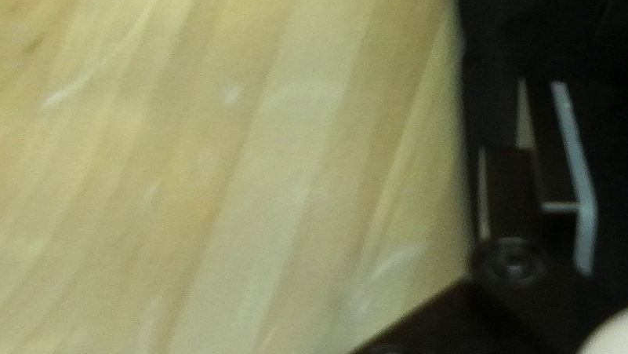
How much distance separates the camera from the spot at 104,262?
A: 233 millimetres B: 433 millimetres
A
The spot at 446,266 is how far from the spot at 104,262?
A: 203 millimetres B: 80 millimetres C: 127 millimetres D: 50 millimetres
C
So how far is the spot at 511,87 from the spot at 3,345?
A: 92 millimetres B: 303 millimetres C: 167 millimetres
C
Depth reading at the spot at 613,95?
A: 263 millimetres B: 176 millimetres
A
